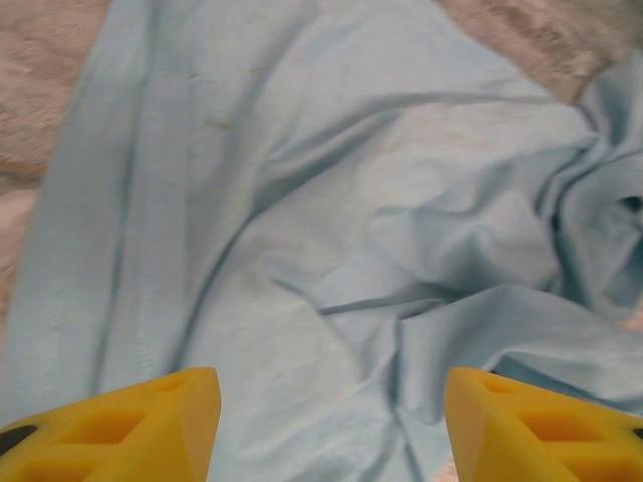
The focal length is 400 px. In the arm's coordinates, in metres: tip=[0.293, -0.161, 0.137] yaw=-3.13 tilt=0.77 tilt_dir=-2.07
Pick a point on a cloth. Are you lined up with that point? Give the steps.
Cloth: at (319, 200)
Going straight down, the gripper lands at: (234, 356)
Gap right in the image ≈ 0.035 m
Gap up in the image ≈ 0.077 m
Image right, in the arm's axes = (cos(yaw), sin(yaw)) = (cos(-3.13), sin(-3.13)) = (-1.000, -0.012)
Image up, in the arm's axes = (-sin(yaw), cos(yaw)) = (0.012, -1.000)
Move = gap right × image right + gap up × image up = 0.035 × (-1.000, -0.012) + 0.077 × (0.012, -1.000) = (-0.034, -0.077) m
New position = tip + move = (0.293, -0.161) + (-0.034, -0.077) = (0.259, -0.238) m
Distance to move = √((-0.034)² + (-0.077)²) = 0.084 m
Lined up (within 0.02 m)? 0.084 ≥ 0.02, so no
